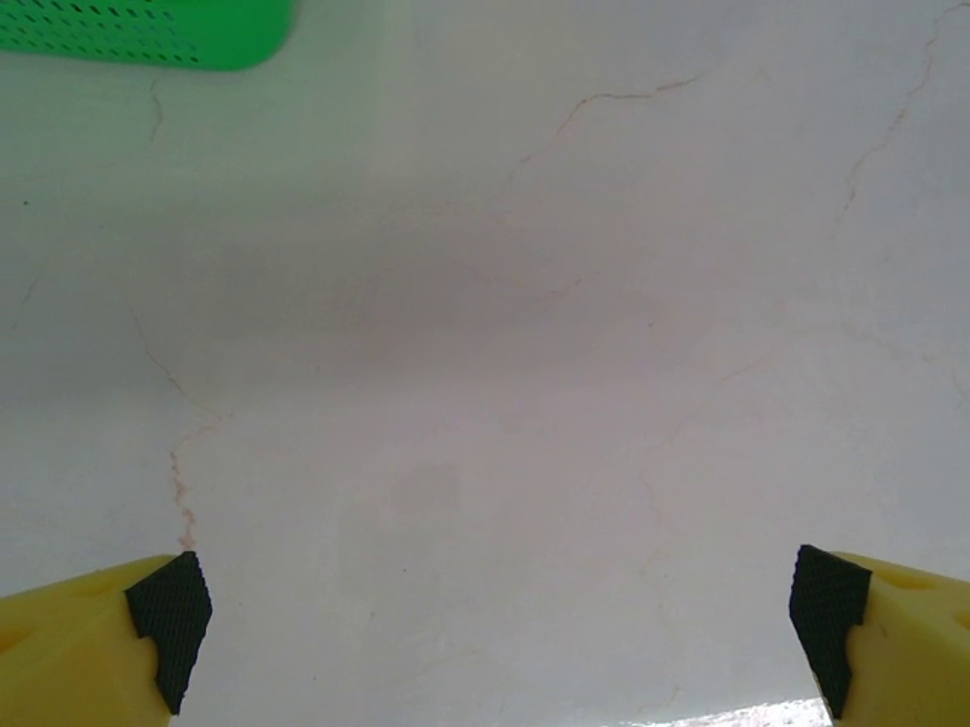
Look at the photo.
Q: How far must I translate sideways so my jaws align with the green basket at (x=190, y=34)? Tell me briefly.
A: It comes to 5.3 inches left.
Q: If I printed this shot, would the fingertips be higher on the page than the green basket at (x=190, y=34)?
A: No.
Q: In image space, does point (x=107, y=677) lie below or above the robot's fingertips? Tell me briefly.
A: Point (x=107, y=677) appears below the robot's fingertips in the photo.
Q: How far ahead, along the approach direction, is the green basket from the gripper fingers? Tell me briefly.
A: That'd be 9.0 inches.
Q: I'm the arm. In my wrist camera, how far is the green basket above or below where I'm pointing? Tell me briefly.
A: Roughly 3.5 inches up.
